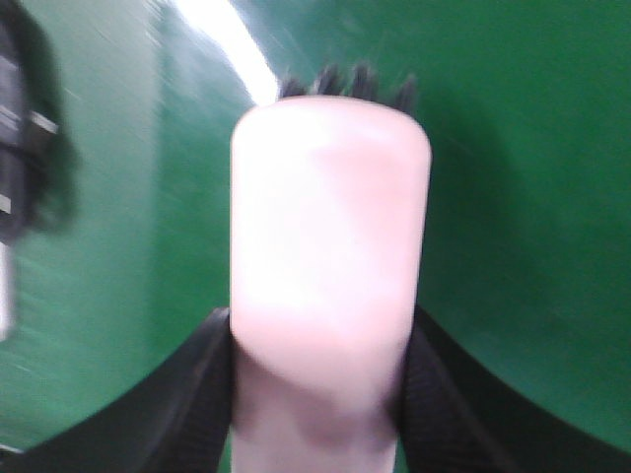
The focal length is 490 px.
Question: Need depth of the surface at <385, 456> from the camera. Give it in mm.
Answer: about 111 mm

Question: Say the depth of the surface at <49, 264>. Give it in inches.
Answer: about 9.7 in

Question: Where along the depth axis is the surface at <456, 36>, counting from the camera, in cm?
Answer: about 18.9 cm

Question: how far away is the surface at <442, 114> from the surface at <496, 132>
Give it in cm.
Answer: about 2.3 cm

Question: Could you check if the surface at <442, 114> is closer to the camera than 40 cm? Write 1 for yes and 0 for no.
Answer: 1

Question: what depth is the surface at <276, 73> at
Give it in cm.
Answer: about 20.4 cm

